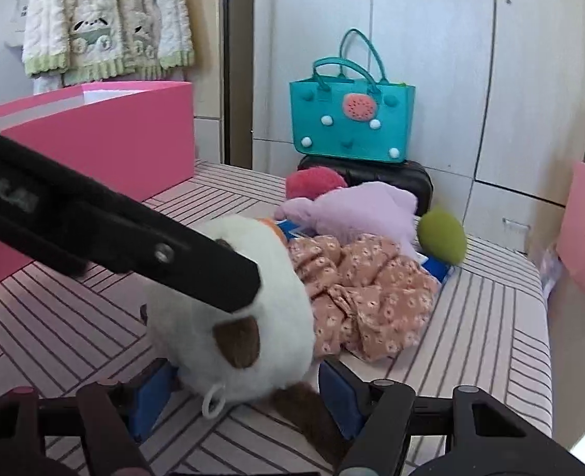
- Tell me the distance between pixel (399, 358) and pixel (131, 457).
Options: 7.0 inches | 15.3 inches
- 7.0 inches
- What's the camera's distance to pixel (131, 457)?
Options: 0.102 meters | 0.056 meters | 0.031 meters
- 0.056 meters
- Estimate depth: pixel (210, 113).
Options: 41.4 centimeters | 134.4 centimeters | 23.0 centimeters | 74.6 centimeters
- 134.4 centimeters
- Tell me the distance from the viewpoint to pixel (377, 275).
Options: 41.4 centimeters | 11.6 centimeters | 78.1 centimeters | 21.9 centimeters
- 21.9 centimeters
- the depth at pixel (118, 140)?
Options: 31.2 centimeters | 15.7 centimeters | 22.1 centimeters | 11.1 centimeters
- 31.2 centimeters
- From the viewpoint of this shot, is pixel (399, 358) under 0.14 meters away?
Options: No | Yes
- No
